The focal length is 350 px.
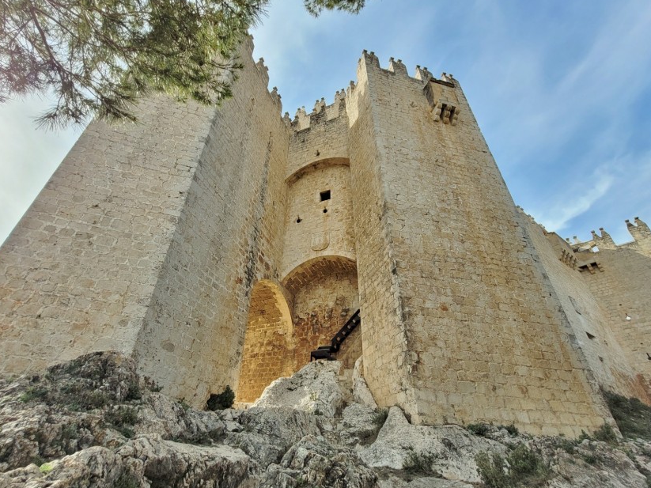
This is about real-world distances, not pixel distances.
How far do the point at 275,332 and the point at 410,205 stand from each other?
543 cm

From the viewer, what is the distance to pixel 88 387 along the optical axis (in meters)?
4.07

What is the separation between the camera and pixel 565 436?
5.83 m

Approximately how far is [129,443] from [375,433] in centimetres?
369

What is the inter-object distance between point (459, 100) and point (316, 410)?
1013cm

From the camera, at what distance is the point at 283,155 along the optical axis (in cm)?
1266

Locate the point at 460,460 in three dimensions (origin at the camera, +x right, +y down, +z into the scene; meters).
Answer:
(1.77, 2.85, 4.69)

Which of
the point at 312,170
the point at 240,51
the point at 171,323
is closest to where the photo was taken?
the point at 171,323

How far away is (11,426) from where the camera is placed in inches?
121

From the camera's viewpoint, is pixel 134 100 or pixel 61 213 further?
pixel 61 213

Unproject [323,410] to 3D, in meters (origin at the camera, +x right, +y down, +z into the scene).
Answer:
(-0.05, 2.87, 6.07)

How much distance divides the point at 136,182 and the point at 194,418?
4.39 m

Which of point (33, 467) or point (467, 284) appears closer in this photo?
point (33, 467)

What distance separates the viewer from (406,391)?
19.0ft

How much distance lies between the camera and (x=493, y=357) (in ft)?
20.9

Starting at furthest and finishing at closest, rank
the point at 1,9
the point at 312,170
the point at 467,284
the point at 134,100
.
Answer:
the point at 312,170
the point at 467,284
the point at 134,100
the point at 1,9

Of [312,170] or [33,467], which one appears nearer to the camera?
[33,467]

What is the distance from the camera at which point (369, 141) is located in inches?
397

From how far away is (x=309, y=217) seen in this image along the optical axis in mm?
11216

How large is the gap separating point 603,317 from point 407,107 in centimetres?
1257

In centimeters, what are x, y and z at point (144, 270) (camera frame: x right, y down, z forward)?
(-300, 43, 569)

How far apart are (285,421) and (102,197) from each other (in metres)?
4.97

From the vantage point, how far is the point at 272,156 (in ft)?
37.7
